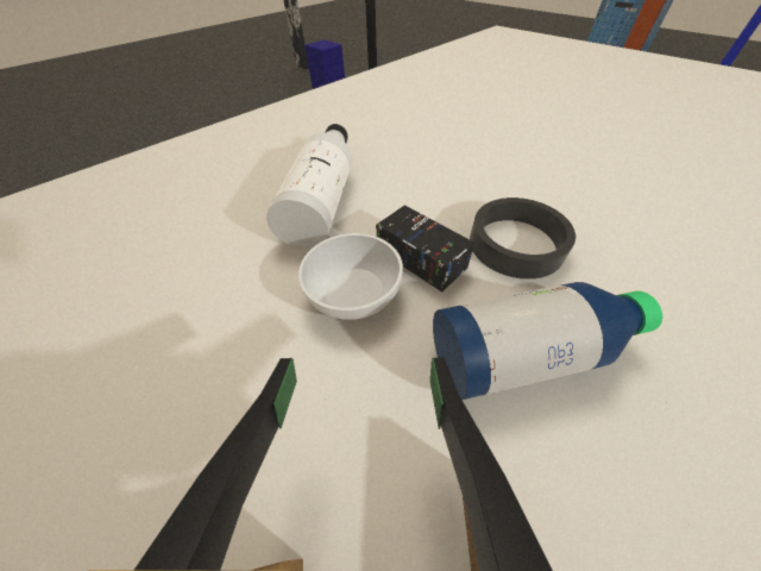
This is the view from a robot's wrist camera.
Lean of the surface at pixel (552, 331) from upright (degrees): 65°
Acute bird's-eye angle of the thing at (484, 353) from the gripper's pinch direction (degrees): 13°
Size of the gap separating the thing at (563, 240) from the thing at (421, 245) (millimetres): 16 mm
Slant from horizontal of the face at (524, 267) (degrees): 90°
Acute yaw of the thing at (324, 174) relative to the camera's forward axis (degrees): 8°
